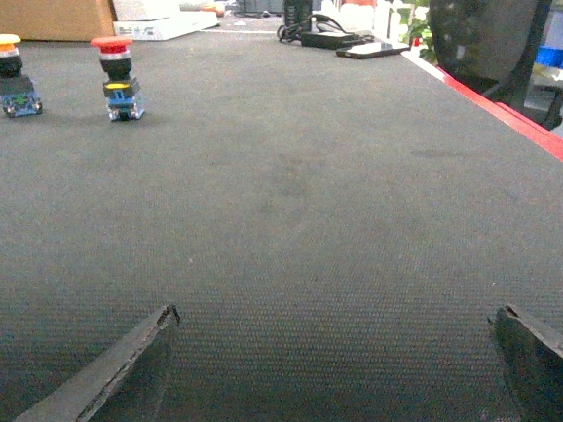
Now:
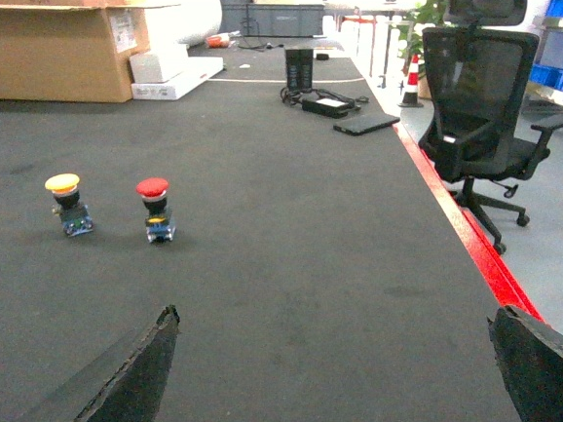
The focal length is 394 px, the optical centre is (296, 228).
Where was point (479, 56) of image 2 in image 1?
[491, 7]
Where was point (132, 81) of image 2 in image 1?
[115, 19]
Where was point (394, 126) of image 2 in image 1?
[404, 54]
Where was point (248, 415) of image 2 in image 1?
[221, 260]
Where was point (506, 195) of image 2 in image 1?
hidden
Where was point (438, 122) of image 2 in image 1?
hidden
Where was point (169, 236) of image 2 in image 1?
[136, 114]
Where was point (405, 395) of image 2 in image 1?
[455, 240]
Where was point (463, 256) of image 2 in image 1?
[505, 130]
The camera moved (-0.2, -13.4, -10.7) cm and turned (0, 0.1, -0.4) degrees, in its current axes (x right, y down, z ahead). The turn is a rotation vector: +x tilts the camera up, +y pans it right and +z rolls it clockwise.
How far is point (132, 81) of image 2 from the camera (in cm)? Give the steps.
Same point in image 1: (115, 19)
Lens distortion: small
With the camera's turn undone = (115, 19) rotated by (0, -0.1, 0.4) degrees = (116, 18)
Shift in y = 18 - 81 = -63 px
Pixels from centre = 18 - 228 = -210 px
Depth = (focal length · move down - pixels from centre · move ahead) / shift = (394 · (-13.4) - (-210) · (-10.7)) / (-63) = (-5279.6 - 2247) / (-63) = -7526.6 / (-63) = 119.5 cm
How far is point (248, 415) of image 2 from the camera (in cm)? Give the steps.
Same point in image 1: (221, 260)
Lens distortion: small
With the camera's turn undone = (221, 260) rotated by (0, -0.1, 0.4) degrees = (220, 259)
Shift in y = 259 - 415 = -156 px
Pixels from centre = 259 - 228 = 31 px
Depth = (focal length · move down - pixels from centre · move ahead) / shift = (394 · (-13.4) - 31 · (-10.7)) / (-156) = (-5279.6 - (-331.7)) / (-156) = -4947.9 / (-156) = 31.7 cm
